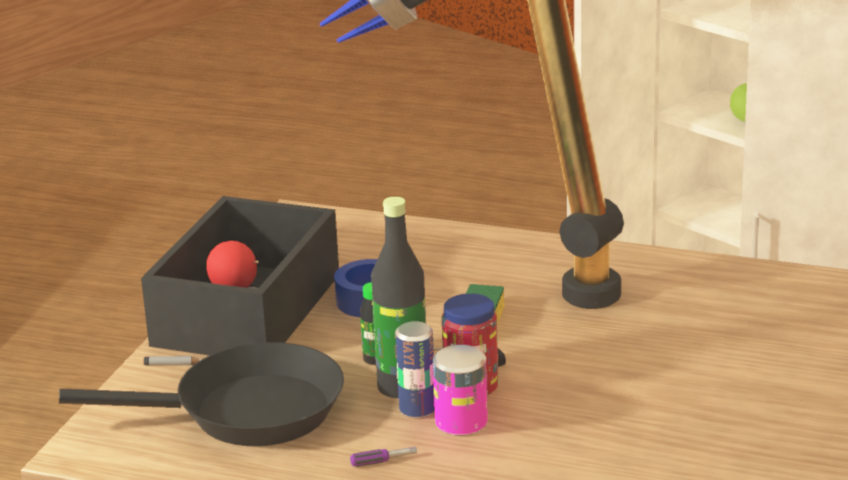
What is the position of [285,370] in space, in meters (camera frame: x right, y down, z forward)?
(-0.207, 0.195, 2.817)

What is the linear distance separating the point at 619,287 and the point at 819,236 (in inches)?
28.62

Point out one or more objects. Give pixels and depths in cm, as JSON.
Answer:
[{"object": "bottle", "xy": [394, 294], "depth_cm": 267.6}, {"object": "can", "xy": [415, 369], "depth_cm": 266.3}]

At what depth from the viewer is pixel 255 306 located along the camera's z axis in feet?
9.242

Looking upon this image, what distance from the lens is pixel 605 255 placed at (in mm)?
2959

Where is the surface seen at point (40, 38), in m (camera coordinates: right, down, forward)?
(-1.216, -0.639, 5.990)

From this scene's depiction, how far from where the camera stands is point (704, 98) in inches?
154.14

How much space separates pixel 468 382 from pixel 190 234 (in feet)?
1.995

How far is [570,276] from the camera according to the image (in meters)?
3.000

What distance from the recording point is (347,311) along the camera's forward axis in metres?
2.984

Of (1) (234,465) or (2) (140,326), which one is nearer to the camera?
(1) (234,465)

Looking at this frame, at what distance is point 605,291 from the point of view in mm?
2959

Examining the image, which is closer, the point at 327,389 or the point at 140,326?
the point at 327,389

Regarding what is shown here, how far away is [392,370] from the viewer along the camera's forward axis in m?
2.735

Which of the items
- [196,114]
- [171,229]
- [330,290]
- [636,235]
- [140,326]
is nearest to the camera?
[330,290]

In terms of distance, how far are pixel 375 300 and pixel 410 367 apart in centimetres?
11.3

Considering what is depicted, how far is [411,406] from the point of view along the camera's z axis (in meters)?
2.692

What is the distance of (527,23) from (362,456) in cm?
360.5
